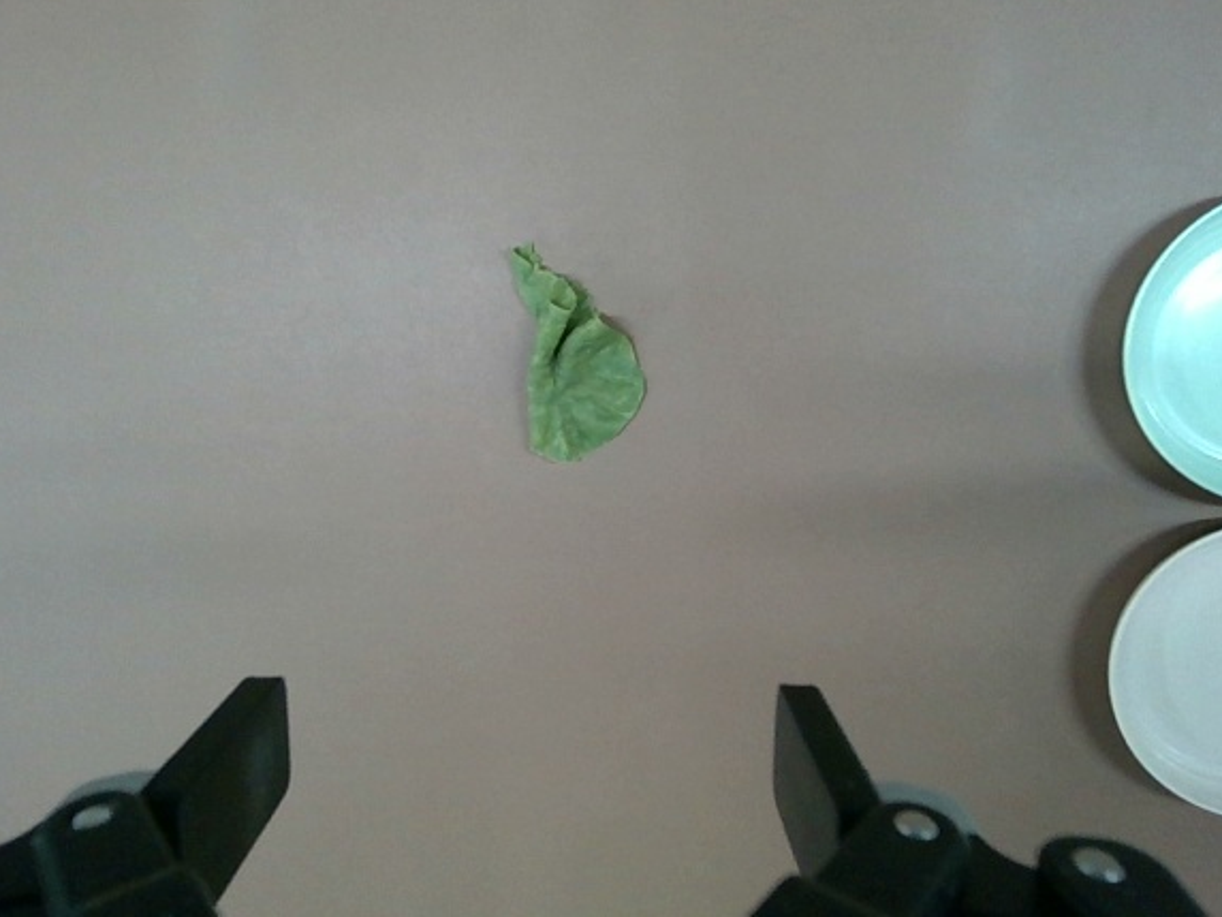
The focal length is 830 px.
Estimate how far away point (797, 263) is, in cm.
54.5
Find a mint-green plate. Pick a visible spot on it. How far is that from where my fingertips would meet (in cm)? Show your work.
Where the fingertips would meet: at (533, 726), depth ≈ 16.4 cm
Mint-green plate: at (1193, 330), depth ≈ 51.5 cm
Ahead = object depth - fingertip depth = 51.5 - 16.4 = 35.1 cm
Right of the fingertips ≈ 39.2 cm
Down from the fingertips ≈ -11.4 cm
Total distance = √(ahead² + right² + down²) = √(35.1² + 39.2² + (-11.4)²) = 53.8 cm
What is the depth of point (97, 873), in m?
0.094
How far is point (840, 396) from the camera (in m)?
0.552
